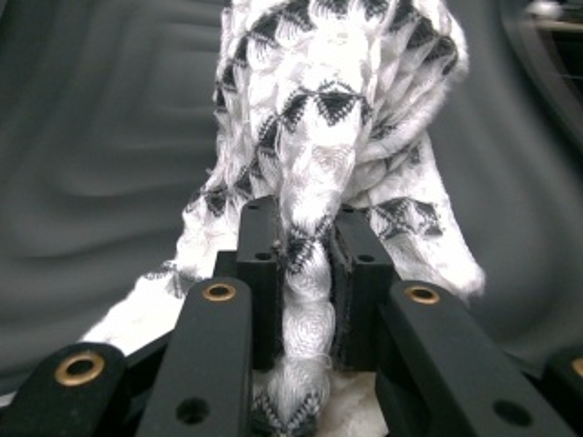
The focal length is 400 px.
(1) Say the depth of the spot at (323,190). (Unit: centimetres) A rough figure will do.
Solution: 9 centimetres or so.
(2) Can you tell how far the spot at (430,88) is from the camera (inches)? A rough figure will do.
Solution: It's 5 inches away.
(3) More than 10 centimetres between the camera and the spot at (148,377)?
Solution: no
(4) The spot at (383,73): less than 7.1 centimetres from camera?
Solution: no
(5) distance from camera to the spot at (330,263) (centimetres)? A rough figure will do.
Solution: The camera is 9 centimetres from the spot at (330,263).
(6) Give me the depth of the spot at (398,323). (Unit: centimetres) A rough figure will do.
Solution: Somewhere near 7 centimetres.
